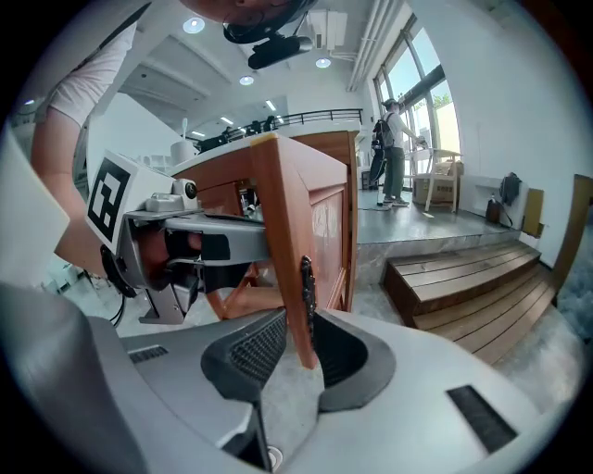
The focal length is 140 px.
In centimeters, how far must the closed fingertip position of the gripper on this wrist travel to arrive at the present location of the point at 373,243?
84.9

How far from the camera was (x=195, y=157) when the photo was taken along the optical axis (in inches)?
13.09

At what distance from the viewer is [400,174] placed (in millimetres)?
1752

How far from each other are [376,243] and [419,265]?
0.300m

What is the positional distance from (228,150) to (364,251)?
845 millimetres

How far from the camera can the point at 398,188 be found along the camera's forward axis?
184.9cm

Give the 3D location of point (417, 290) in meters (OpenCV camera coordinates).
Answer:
(0.563, 0.256, 0.522)

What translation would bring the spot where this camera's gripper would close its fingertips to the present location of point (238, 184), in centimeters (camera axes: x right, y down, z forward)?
(-16.4, -20.0, 26.0)

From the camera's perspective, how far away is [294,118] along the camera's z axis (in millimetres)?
5760

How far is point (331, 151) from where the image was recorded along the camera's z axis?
0.294 m

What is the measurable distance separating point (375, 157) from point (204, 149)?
8.363ft

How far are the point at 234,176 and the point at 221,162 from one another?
58 millimetres

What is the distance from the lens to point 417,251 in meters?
0.770

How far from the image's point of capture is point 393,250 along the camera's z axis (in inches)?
31.20

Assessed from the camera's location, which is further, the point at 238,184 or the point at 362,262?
the point at 362,262

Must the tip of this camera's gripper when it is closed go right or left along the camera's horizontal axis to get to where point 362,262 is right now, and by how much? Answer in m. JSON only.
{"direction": "right", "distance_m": 0.416}

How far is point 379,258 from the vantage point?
0.820 meters

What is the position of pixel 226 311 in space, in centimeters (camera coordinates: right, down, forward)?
(-40.6, 42.2, 67.8)

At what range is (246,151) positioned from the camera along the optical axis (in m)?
0.313

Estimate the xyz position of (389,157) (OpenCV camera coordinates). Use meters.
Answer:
(1.386, -1.204, 1.751)

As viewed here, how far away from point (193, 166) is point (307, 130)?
0.349 m

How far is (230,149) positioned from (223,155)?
0.025m
